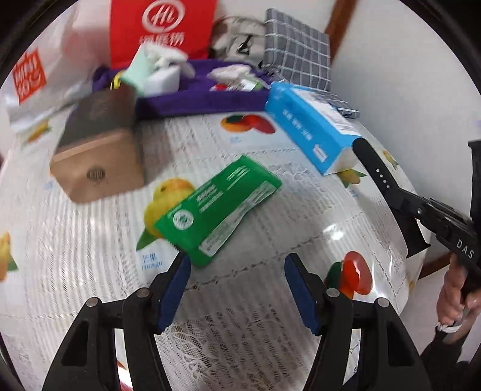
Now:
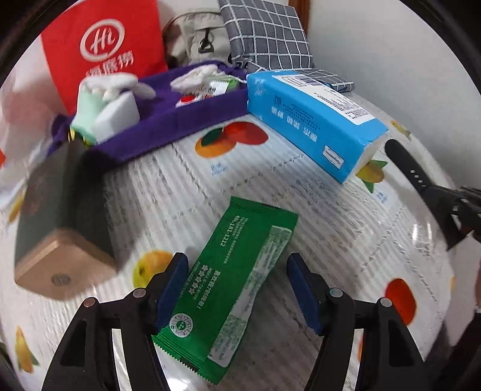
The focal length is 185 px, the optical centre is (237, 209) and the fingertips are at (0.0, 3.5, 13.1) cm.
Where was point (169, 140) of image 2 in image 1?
[202, 111]
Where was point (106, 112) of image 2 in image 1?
[158, 75]
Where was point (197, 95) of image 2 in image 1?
[229, 86]
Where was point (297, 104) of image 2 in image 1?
[302, 111]
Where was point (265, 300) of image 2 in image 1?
[250, 220]
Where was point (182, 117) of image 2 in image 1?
[214, 99]
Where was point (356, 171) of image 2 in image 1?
[336, 169]
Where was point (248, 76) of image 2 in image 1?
[272, 83]
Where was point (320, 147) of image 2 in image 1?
[312, 145]
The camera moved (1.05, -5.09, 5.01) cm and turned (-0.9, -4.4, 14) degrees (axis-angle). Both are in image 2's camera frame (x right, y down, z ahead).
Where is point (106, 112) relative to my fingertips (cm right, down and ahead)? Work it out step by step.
In image 1: (158, 75)
Lens distortion: too large to triangulate
Depth ≈ 14.9 cm
Right of the camera ≈ -14.9 cm
Down from the camera ≈ -11.0 cm
Offset = (right, down, depth) - fingertips = (-14.9, -11.0, 14.9) - (0.0, 3.5, 13.1) = (-14.9, -14.5, 1.8) cm
Is that point where the fingertips would close? no
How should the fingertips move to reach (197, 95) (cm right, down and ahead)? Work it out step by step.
In image 1: (229, 86)
Lens distortion: too large to triangulate
Depth ≈ 21.7 cm
Right of the camera ≈ -5.5 cm
Down from the camera ≈ -15.7 cm
Offset = (right, down, depth) - fingertips = (-5.5, -15.7, 21.7) - (0.0, 3.5, 13.1) = (-5.5, -19.2, 8.6) cm
Is that point where the fingertips would close? no
